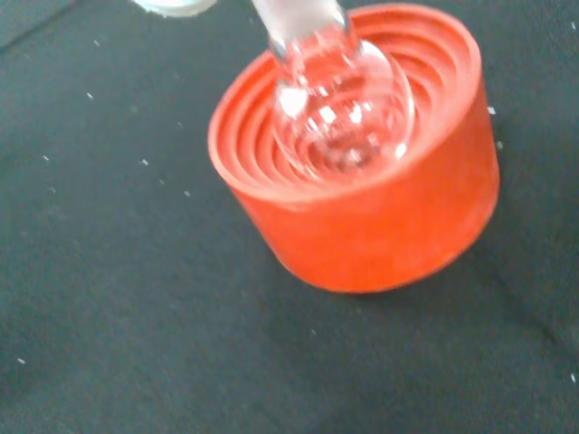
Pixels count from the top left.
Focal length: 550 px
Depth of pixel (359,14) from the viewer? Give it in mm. Estimated at 208 millimeters.
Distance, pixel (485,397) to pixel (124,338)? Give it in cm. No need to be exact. Straight line: 14 centimeters.
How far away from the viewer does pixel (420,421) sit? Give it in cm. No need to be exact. Depth: 16 centimeters.
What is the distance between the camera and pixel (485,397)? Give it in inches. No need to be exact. It's roughly 6 inches from the lens.
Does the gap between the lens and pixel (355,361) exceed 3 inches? yes
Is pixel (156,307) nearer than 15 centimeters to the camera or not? no
